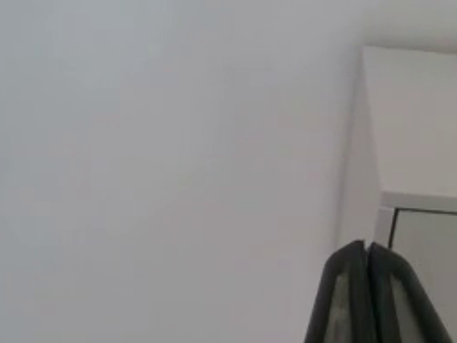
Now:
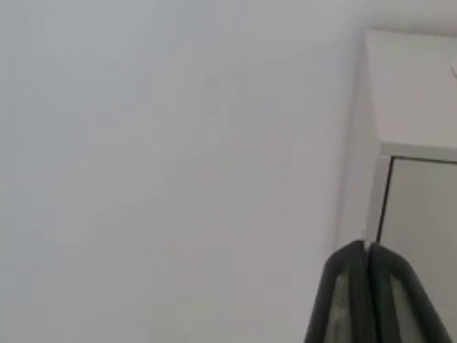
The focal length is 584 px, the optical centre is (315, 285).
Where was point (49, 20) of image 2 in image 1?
[12, 36]
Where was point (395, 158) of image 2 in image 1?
[400, 210]
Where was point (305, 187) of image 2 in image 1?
[298, 214]
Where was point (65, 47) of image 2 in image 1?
[31, 65]
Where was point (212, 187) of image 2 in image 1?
[197, 214]
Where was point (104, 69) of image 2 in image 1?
[75, 88]
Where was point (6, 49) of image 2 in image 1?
out of view
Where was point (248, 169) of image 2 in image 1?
[236, 195]
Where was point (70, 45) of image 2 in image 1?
[37, 63]
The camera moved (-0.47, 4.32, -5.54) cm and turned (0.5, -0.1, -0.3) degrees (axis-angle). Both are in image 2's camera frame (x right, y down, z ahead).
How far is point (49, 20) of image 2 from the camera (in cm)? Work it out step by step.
In image 1: (12, 36)
Lens distortion: small
Corrected for the turn = (12, 36) rotated by (-0.5, 0.1, 0.3) degrees = (16, 41)
Shift in x = 16 - 49 = -33 px
Pixels from centre = 16 - 315 = -299 px
Depth = (focal length * move right - pixels from centre * move ahead) / shift = (584 * (-0.47) - (-299) * (-5.54)) / (-33) = (-274.48 - 1656.46) / (-33) = -1930.94 / (-33) = 58.5 cm
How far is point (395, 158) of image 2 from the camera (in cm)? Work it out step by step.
In image 1: (400, 210)
Lens distortion: small
Corrected for the turn = (400, 210) rotated by (-0.5, 0.1, 0.3) degrees = (401, 216)
Shift in y = 216 - 158 = 58 px
Pixels from centre = 216 - 285 = -69 px
Depth = (focal length * move down - pixels from centre * move ahead) / shift = (584 * 4.32 - (-69) * (-5.54)) / 58 = (2522.88 - 382.26) / 58 = 2140.62 / 58 = 36.9 cm
